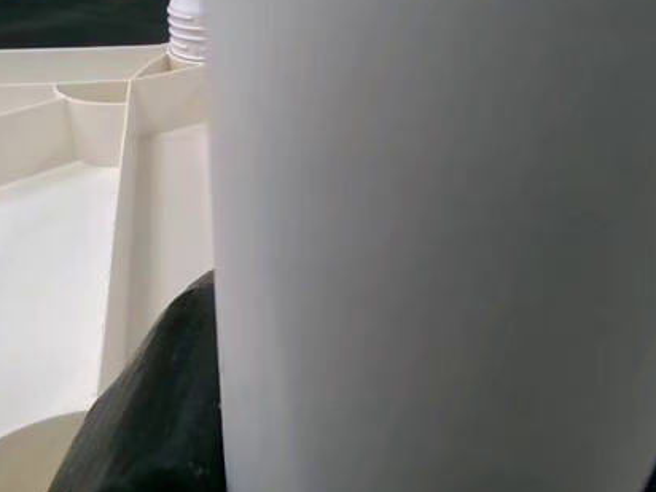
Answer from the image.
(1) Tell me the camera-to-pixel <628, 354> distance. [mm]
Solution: Approx. 59 millimeters
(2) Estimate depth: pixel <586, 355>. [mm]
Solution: Approx. 58 millimeters
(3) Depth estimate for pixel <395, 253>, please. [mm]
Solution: Approx. 54 millimeters
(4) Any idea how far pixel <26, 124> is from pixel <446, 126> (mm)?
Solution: Approx. 361 millimeters
